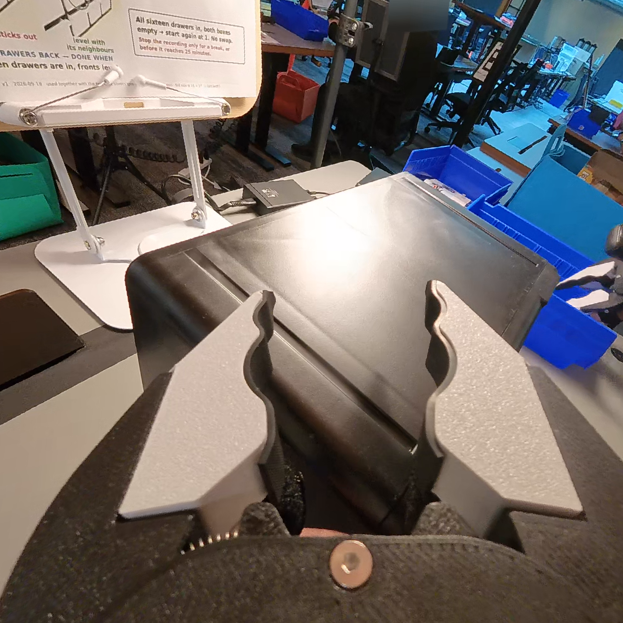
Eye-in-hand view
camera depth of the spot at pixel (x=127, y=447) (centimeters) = 7.5
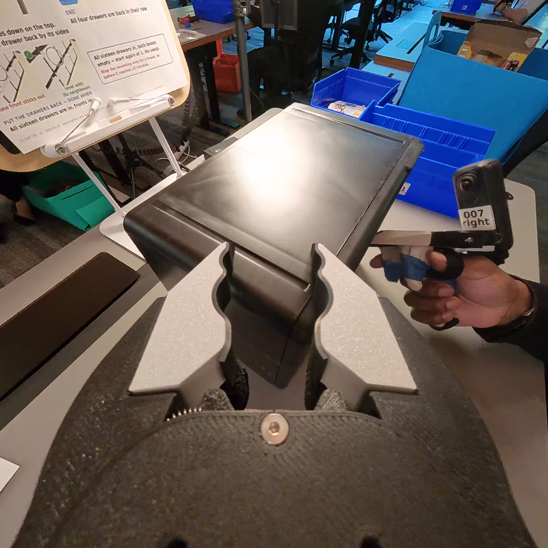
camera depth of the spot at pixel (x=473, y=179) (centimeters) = 27.3
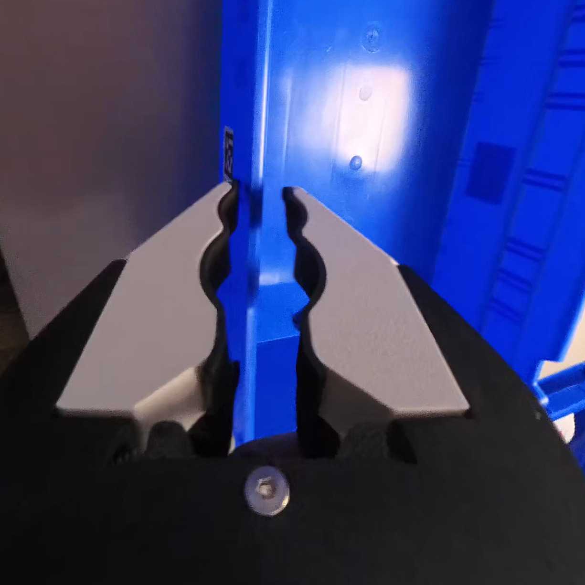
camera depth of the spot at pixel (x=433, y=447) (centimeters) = 6.7
